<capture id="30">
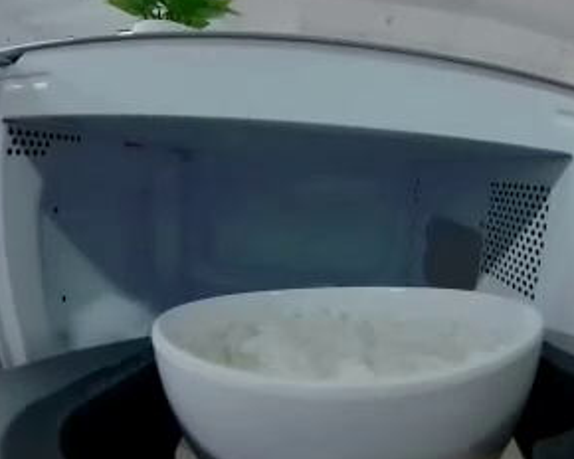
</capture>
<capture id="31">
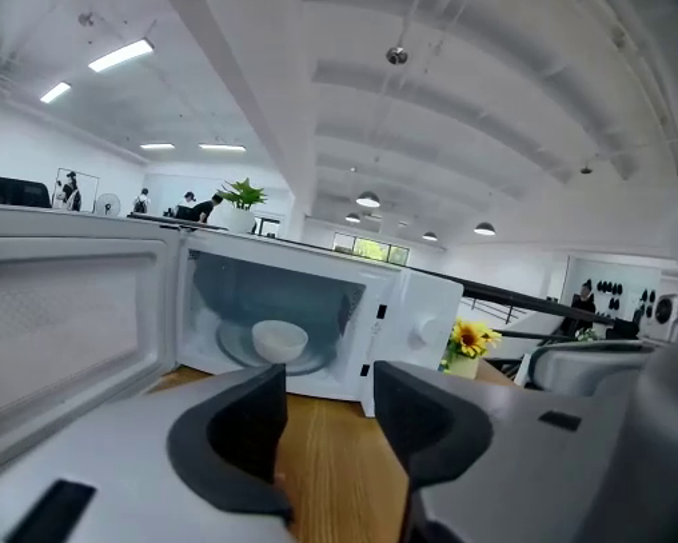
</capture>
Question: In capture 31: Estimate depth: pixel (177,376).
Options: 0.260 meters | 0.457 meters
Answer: 0.260 meters

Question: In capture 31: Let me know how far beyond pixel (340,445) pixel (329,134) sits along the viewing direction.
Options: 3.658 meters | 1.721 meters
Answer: 3.658 meters

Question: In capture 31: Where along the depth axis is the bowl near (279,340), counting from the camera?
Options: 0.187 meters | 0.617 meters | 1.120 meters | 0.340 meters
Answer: 0.340 meters

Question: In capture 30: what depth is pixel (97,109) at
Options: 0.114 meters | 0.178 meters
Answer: 0.114 meters

